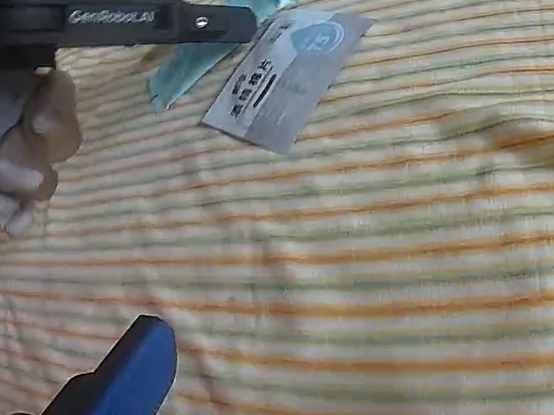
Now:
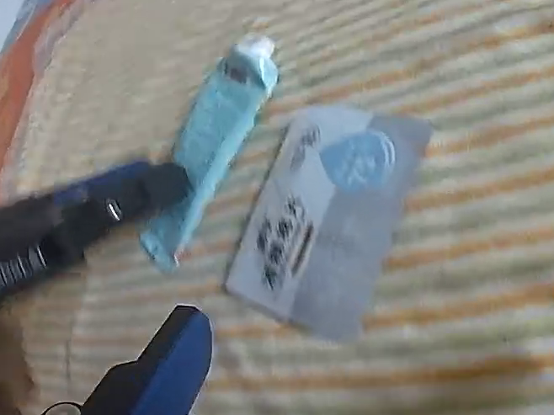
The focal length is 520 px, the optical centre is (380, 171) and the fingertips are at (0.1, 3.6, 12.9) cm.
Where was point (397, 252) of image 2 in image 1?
[331, 94]
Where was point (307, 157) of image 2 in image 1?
[281, 36]
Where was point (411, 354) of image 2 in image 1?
[326, 155]
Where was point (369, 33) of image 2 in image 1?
out of view
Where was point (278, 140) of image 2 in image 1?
[263, 30]
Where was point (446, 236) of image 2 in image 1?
[367, 83]
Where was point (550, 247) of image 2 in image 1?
[438, 88]
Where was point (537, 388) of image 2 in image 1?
[411, 178]
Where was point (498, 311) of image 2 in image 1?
[394, 127]
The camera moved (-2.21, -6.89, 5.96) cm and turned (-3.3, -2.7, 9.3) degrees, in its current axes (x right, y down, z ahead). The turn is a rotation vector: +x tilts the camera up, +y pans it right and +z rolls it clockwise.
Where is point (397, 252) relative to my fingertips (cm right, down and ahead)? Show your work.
Same point in image 1: (331, 94)
Lens distortion: small
With the camera's turn undone = (331, 94) rotated by (3.3, 2.7, -9.3) degrees = (341, 71)
Parallax in y = 71 - 252 = -181 px
Pixels from centre = 71 - 171 = -100 px
Depth = (focal length * move down - pixels from centre * move ahead) / parallax = (520 * (-6.89) - (-100) * 5.96) / (-181) = (-3582.8 - (-596)) / (-181) = -2986.8 / (-181) = 16.5 cm
Right of the camera = (x - centre x) * depth / focal length = (397 - 380) * 16.5 / 520 = 0.5 cm
Down from the camera = (y - centre y) * depth / focal length = (252 - 171) * 16.5 / 520 = 2.6 cm
From the fingertips = (right, down, depth) - fingertips = (0.5, 2.6, 16.5) - (0.1, 3.6, 12.9) = (0.4, -1.0, 3.6) cm
Would closing now pinch that exact spot? no
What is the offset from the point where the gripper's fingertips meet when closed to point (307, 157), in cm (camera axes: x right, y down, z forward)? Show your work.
Same point in image 1: (281, 36)
Lens distortion: small
With the camera's turn undone = (281, 36) rotated by (3.3, 2.7, -9.3) degrees = (282, 21)
Parallax in y = 21 - 157 = -136 px
Pixels from centre = 21 - 171 = -150 px
Depth = (focal length * move down - pixels from centre * move ahead) / parallax = (520 * (-6.89) - (-150) * 5.96) / (-136) = (-3582.8 - (-894)) / (-136) = -2688.8 / (-136) = 19.8 cm
Right of the camera = (x - centre x) * depth / focal length = (307 - 380) * 19.8 / 520 = -2.8 cm
Down from the camera = (y - centre y) * depth / focal length = (157 - 171) * 19.8 / 520 = -0.5 cm
From the fingertips = (right, down, depth) - fingertips = (-2.8, -0.5, 19.8) - (0.1, 3.6, 12.9) = (-2.9, -4.1, 6.9) cm
Would closing now pinch that exact spot? no
